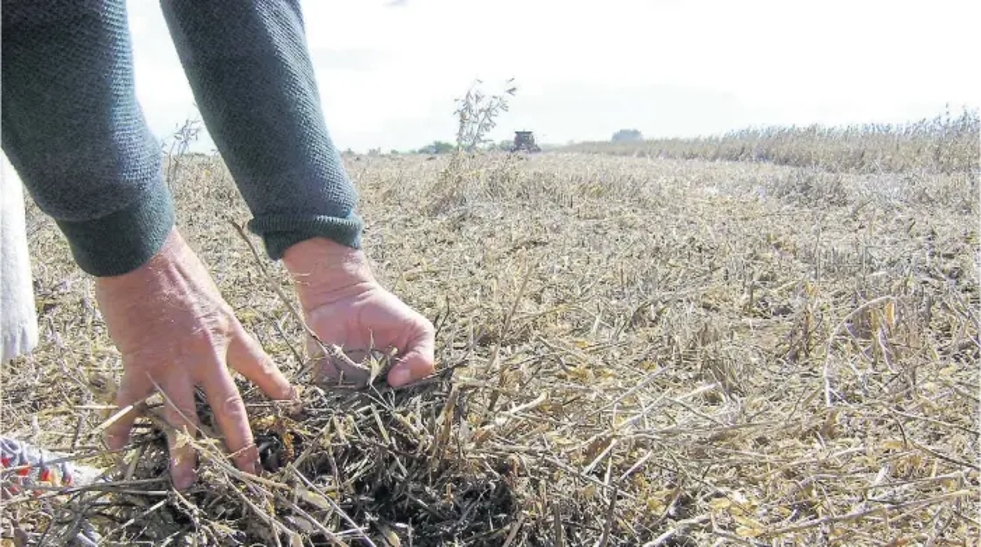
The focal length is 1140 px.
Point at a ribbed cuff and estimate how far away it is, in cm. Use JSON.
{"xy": [122, 235], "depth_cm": 93.9}
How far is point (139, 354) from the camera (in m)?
0.953
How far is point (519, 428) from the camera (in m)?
1.122
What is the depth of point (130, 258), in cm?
94.4
